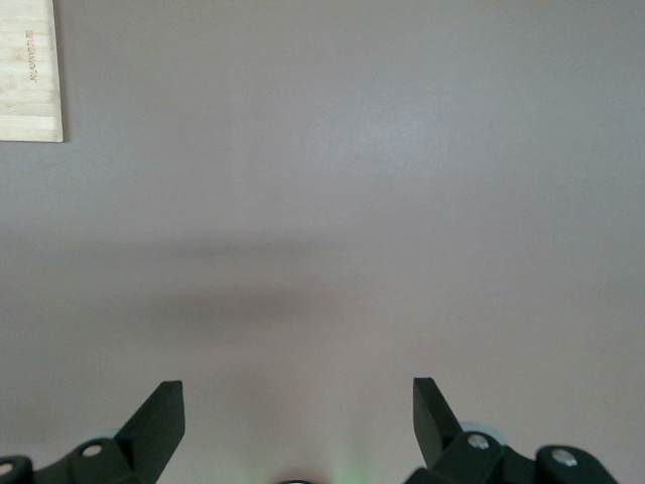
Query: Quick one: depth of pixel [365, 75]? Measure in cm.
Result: 58.0 cm
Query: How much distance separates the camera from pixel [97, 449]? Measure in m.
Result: 0.105 m
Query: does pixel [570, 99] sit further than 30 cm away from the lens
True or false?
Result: true
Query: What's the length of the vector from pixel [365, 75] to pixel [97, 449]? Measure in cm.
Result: 57.9 cm
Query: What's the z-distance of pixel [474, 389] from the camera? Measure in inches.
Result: 26.0 in
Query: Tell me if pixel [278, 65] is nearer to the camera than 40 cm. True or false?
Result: false
